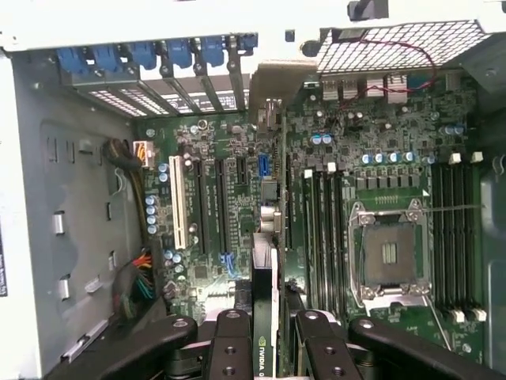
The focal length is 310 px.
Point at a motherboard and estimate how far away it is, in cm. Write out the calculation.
Pixel: (378, 169)
Opposite edges: (147, 227), (479, 218)
Span in the image = sqrt((479 - 147)**2 + (227 - 218)**2) = 332 px
Physical span ~ 31.7 cm
Depth = focal length * physical span / span in the image = 310 * 31.7 / 332 = 29.6 cm
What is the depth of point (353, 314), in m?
0.300
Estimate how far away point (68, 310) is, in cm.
18.3
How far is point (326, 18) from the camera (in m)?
0.144
